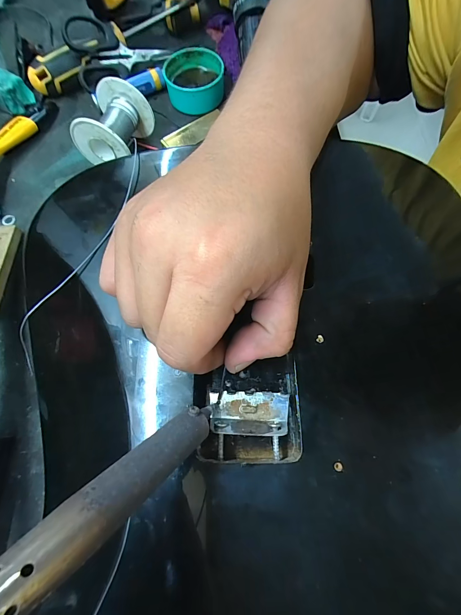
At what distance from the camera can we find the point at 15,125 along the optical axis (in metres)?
0.276

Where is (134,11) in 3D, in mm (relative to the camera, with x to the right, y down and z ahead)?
(-110, -337, 324)

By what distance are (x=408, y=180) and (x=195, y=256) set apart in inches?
11.62

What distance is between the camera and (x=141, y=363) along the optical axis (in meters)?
0.165

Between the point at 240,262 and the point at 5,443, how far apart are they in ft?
0.661

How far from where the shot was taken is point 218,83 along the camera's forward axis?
0.280m

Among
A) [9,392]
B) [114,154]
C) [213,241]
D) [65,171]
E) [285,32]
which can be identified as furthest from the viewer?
[65,171]

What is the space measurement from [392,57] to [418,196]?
0.403ft

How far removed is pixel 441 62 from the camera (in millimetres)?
221

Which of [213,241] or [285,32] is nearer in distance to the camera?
[213,241]

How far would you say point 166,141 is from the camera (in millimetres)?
272

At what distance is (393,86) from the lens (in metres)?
0.266

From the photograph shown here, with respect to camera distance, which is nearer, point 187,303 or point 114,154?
point 187,303

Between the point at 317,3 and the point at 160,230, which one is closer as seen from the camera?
the point at 160,230

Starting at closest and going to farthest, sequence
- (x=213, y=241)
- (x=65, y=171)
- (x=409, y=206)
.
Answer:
1. (x=213, y=241)
2. (x=65, y=171)
3. (x=409, y=206)

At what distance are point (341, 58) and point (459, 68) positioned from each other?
10.0 centimetres

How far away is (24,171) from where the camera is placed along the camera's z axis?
27.8cm

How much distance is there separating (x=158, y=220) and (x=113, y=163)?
15.2cm

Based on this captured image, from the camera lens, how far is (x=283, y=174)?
0.450 feet

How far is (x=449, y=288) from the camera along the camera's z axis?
0.896 ft

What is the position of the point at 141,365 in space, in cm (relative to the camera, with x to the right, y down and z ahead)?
(-5.2, 3.4, 16.5)

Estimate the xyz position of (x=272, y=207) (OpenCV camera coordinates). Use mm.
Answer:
(18, -43, 122)
